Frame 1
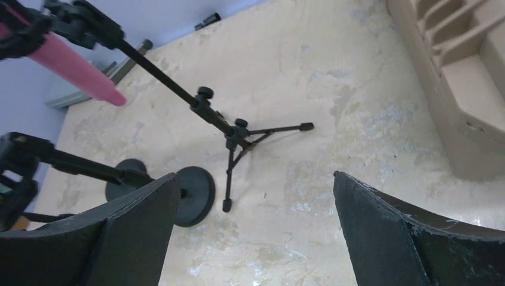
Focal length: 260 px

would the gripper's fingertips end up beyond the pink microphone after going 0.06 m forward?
no

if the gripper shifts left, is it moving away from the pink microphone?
no

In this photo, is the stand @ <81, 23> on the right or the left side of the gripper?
left

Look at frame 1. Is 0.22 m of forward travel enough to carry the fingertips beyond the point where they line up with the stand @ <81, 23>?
yes

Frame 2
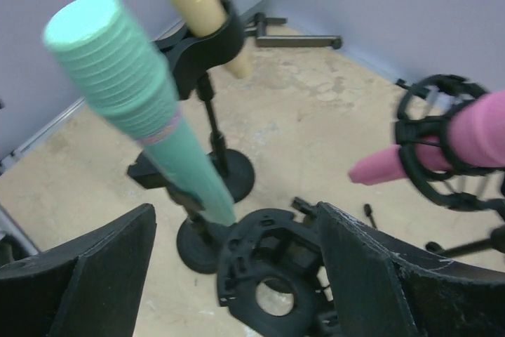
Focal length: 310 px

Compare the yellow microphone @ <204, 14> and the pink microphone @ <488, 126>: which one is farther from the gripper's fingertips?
the yellow microphone

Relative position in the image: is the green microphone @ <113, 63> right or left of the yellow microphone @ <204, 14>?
left

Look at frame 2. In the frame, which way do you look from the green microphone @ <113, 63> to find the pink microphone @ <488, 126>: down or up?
down

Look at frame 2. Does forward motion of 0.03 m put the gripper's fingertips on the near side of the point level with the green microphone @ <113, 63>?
yes

